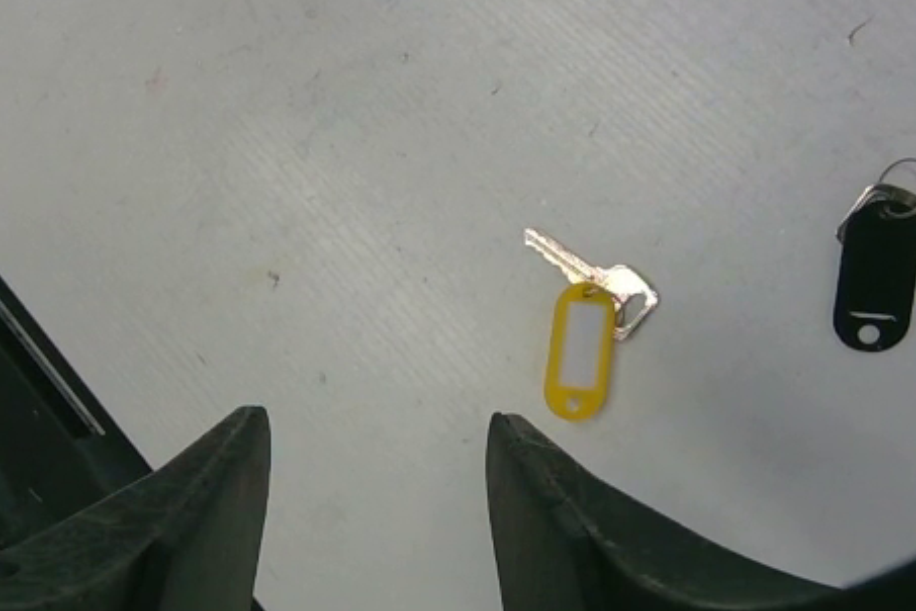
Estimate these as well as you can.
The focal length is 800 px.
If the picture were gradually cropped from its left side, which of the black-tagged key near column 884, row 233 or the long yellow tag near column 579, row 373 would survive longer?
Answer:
The black-tagged key.
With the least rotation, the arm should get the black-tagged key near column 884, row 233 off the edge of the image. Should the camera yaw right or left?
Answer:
Left.
